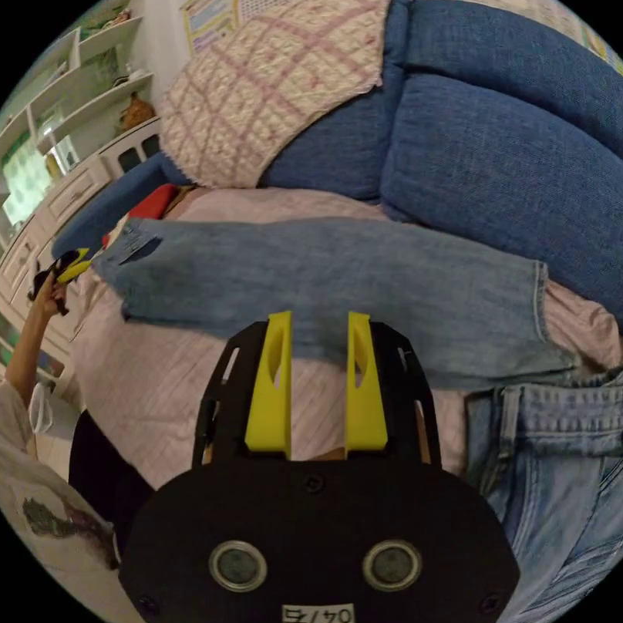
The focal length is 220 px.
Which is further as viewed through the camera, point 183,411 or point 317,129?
point 317,129

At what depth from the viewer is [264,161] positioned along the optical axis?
0.47 m

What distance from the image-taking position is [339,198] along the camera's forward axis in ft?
1.52

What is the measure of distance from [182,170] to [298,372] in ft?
2.96

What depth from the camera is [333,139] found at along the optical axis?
0.37 m

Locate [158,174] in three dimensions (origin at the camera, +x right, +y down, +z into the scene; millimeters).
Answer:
(-754, -661, 795)

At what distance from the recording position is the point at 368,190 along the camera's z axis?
43.8cm

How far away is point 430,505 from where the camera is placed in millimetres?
35

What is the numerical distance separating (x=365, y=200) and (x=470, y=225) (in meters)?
0.25

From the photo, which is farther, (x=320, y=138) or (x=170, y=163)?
(x=170, y=163)

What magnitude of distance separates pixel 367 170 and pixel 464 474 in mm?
546

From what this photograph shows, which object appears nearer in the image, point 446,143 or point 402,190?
point 446,143

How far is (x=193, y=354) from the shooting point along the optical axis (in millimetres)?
315

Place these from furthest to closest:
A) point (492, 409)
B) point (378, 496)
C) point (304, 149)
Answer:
1. point (304, 149)
2. point (492, 409)
3. point (378, 496)

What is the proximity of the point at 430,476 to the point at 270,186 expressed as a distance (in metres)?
0.65

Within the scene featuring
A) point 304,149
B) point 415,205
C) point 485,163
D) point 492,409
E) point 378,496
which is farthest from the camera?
point 304,149

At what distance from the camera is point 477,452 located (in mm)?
155

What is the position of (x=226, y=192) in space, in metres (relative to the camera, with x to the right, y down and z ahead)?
(-0.274, -0.373, 0.607)

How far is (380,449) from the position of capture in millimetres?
57

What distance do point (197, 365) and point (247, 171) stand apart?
0.52 meters

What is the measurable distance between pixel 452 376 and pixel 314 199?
456 mm

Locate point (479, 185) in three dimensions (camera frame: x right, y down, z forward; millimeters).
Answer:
(257, -202, 242)

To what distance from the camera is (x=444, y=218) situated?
321 millimetres
